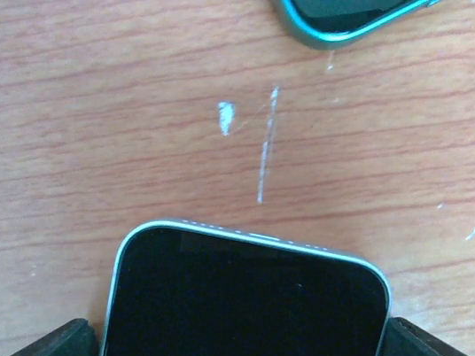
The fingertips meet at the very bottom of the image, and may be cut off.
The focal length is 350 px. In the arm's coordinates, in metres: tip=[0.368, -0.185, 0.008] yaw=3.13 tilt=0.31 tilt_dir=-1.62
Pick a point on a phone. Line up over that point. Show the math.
Phone: at (233, 327)
Going straight down, the gripper lands at: (236, 340)
Error right in the image ≈ 0.000 m
Error up in the image ≈ 0.005 m
Image right, in the arm's axes = (cos(yaw), sin(yaw)) = (cos(3.13), sin(3.13)) = (-1.000, 0.012)
Image up, in the arm's axes = (-sin(yaw), cos(yaw)) = (-0.012, -1.000)
Move = error right * image right + error up * image up = 0.000 * (-1.000, 0.012) + 0.005 * (-0.012, -1.000) = (0.000, -0.005) m
Target = tip + move = (0.368, -0.185) + (0.000, -0.005) = (0.368, -0.190) m
Distance to move = sqrt(0.000^2 + (-0.005)^2) = 0.005 m
Lined up before the move (within 0.02 m)? 0.005 < 0.02, so yes
